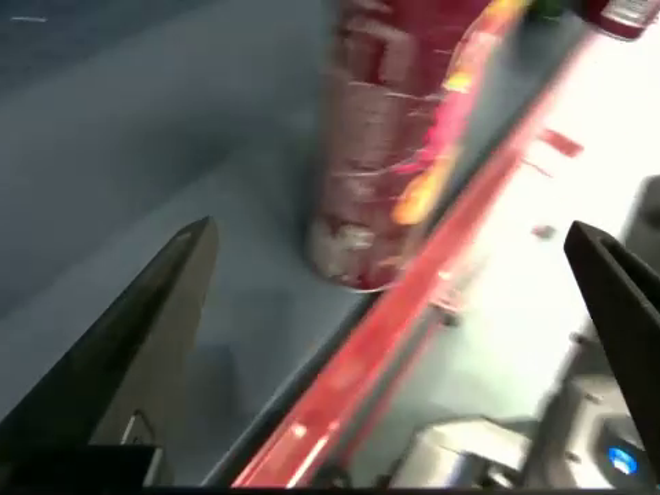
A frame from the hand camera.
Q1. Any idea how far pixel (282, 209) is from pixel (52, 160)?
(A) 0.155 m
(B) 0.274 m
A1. A

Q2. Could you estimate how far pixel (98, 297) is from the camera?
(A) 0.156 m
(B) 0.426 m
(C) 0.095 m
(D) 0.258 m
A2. D

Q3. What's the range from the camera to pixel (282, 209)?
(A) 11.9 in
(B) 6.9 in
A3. A

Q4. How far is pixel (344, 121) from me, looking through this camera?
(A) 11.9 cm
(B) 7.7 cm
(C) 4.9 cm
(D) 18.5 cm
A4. D

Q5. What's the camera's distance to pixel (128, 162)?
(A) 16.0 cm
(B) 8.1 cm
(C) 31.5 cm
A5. C

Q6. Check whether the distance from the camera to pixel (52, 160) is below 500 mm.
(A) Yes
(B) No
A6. A

